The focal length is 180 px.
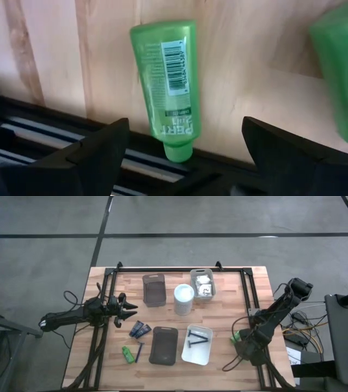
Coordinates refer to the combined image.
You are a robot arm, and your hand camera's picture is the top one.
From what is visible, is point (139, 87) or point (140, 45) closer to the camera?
point (140, 45)

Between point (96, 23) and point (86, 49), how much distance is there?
0.074ft

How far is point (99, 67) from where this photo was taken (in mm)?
138

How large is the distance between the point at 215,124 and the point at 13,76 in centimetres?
18.8

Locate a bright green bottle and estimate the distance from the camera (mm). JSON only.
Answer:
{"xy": [165, 81], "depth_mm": 103}

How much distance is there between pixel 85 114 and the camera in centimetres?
16.5

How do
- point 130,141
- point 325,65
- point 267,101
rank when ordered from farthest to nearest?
point 130,141 > point 267,101 > point 325,65

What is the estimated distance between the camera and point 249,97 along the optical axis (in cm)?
12.3

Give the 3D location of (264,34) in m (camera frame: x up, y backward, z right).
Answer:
(0.037, -0.103, 0.054)

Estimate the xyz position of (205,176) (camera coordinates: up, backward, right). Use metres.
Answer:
(-0.062, -0.138, 0.026)

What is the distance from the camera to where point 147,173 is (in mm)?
163

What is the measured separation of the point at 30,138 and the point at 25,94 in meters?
0.045

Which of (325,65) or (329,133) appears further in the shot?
(329,133)

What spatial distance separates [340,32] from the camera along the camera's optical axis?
79mm

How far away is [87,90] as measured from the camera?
152 mm

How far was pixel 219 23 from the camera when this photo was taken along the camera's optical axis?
10.6 cm

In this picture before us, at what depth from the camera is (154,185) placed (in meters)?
0.162

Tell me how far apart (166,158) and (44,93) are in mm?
129
